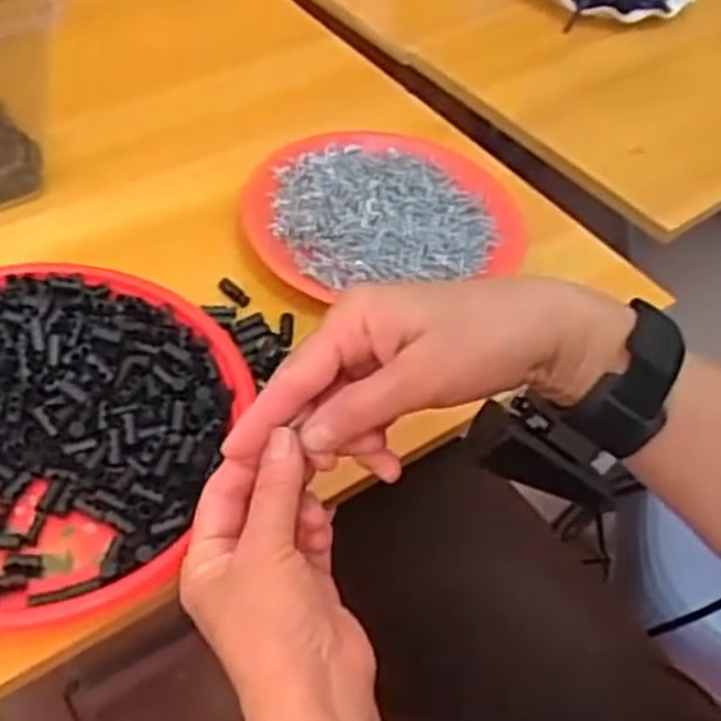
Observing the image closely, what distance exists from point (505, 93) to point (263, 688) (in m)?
0.58

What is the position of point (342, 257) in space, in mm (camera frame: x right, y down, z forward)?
(-13, -71, 617)

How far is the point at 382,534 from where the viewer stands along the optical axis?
54.5 centimetres

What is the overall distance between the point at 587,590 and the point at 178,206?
385mm

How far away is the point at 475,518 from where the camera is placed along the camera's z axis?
551 millimetres

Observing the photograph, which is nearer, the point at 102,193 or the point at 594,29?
the point at 102,193

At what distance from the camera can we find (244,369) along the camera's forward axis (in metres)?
0.53

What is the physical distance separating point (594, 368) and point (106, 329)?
0.28 metres

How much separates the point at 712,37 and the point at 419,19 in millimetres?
313

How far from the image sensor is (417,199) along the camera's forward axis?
2.181 ft

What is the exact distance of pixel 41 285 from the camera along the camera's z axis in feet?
1.76

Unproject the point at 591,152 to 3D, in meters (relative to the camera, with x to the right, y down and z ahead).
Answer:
(0.190, -0.173, 0.760)

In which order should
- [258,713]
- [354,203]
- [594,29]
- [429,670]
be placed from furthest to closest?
1. [594,29]
2. [354,203]
3. [429,670]
4. [258,713]

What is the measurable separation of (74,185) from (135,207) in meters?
0.05

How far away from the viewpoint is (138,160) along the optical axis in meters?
0.68

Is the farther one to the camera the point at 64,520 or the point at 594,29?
the point at 594,29

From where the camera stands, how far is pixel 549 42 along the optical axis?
892 mm

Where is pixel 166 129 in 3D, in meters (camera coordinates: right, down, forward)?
(-0.156, -0.184, 0.707)

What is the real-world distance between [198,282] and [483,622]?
28.0 centimetres

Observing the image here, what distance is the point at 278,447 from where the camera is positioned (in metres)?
0.39

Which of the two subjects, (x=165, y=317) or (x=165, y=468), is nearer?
(x=165, y=468)

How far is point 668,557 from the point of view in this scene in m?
0.72

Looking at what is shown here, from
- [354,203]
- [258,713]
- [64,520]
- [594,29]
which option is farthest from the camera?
[594,29]
